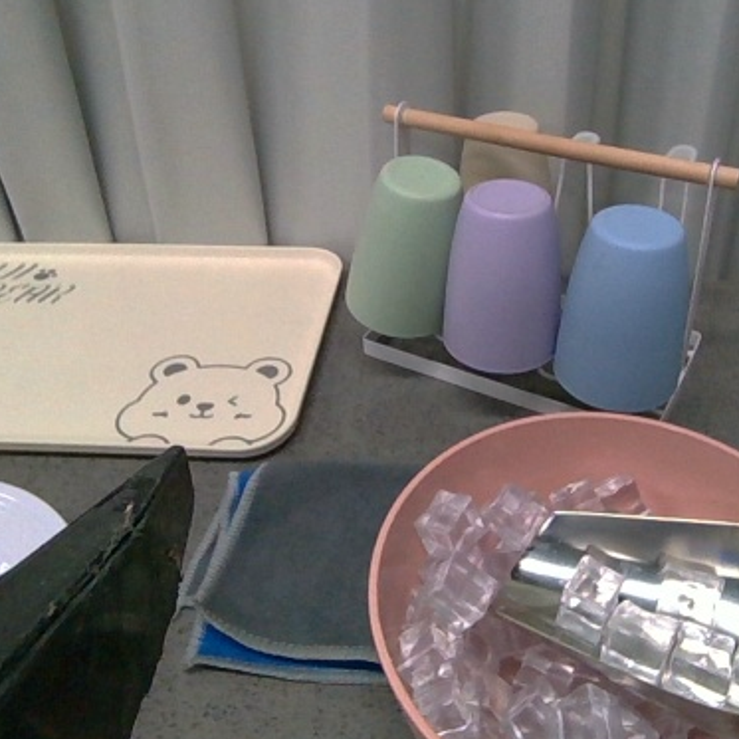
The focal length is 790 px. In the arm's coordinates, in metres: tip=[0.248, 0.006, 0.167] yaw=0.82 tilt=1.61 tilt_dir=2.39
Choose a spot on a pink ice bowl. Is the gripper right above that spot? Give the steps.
Pink ice bowl: pixel (454, 500)
Spot straight below the gripper: below the picture
Gap right in the picture ≈ -0.004 m
Gap up in the picture ≈ 0.200 m
Picture right, in the arm's axes = (cos(yaw), sin(yaw)) = (cos(0.82), sin(0.82)) = (0.682, 0.731)
Picture up, in the arm's axes = (-sin(yaw), cos(yaw)) = (-0.731, 0.682)
Move = gap right × picture right + gap up × picture up = -0.004 × (0.682, 0.731) + 0.200 × (-0.731, 0.682) = (-0.149, 0.133) m
Goal = tip + move = (0.248, 0.006) + (-0.149, 0.133) = (0.099, 0.139) m
Length of the move = √((-0.149)² + 0.133²) = 0.200 m
Lined up (within 0.02 m)? 0.200 ≥ 0.02, so no
